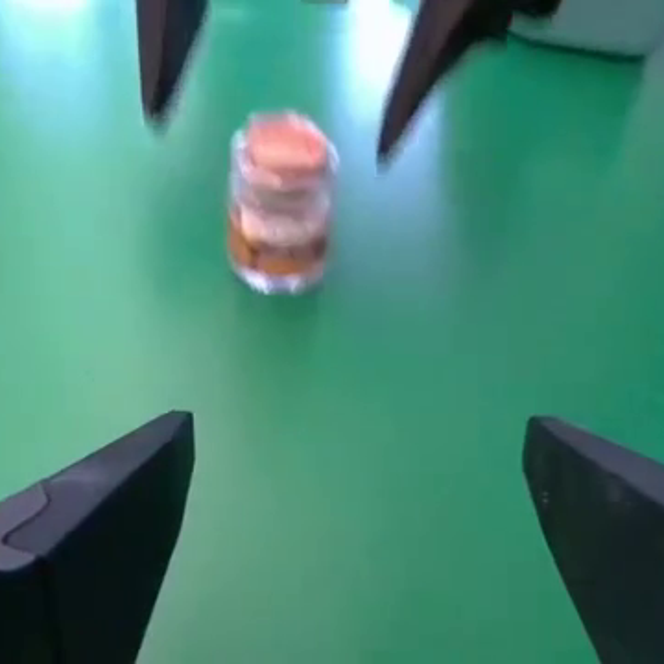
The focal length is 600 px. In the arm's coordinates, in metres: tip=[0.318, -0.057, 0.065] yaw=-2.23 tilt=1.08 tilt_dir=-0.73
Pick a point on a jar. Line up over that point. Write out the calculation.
Jar: pixel (283, 203)
Spot straight below the gripper: (309, 585)
Gap right in the image ≈ -0.015 m
Gap up in the image ≈ 0.112 m
Image right, in the arm's axes = (cos(yaw), sin(yaw)) = (cos(-2.23), sin(-2.23)) = (-0.612, -0.790)
Image up, in the arm's axes = (-sin(yaw), cos(yaw)) = (0.790, -0.612)
Move = gap right * image right + gap up * image up = -0.015 * (-0.612, -0.790) + 0.112 * (0.790, -0.612) = (0.098, -0.057) m
New position = tip + move = (0.318, -0.057) + (0.098, -0.057) = (0.416, -0.114) m
Distance to move = sqrt(0.098^2 + (-0.057)^2) = 0.113 m
Already lined up (within 0.02 m)? 0.113 >= 0.02, so no
